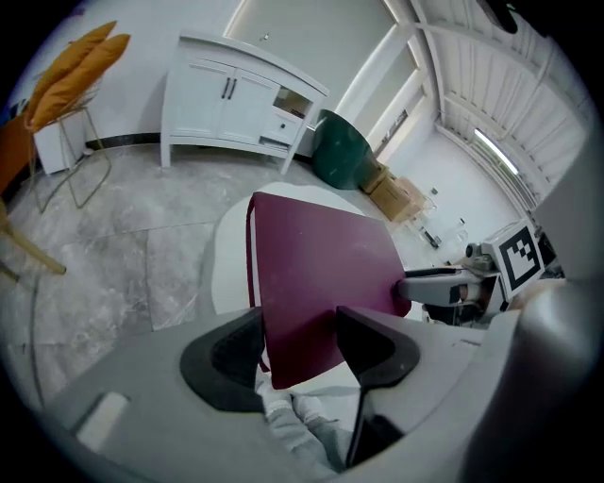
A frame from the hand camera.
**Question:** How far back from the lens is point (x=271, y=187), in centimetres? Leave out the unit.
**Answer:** 52.2

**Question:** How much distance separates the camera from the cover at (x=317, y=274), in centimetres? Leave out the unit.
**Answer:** 10.8

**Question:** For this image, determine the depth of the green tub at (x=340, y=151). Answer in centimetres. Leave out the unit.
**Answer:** 120.4

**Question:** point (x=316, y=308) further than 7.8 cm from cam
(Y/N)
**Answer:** Y.

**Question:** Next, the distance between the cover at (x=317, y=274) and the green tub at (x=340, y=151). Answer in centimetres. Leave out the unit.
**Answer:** 146.1

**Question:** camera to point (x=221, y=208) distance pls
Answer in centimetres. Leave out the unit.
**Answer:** 65.7

